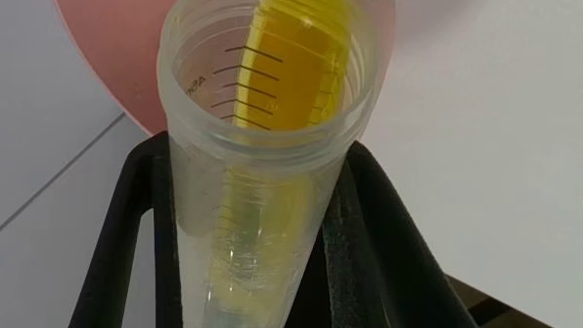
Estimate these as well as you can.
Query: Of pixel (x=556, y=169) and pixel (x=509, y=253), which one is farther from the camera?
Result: Farther: pixel (x=509, y=253)
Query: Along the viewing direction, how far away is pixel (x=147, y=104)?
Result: Depth: 29.7 cm.
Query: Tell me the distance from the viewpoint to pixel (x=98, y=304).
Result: Approximately 8.4 cm.
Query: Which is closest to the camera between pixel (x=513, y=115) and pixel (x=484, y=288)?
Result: Looks like pixel (x=513, y=115).
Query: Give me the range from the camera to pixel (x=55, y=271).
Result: About 44.6 cm.
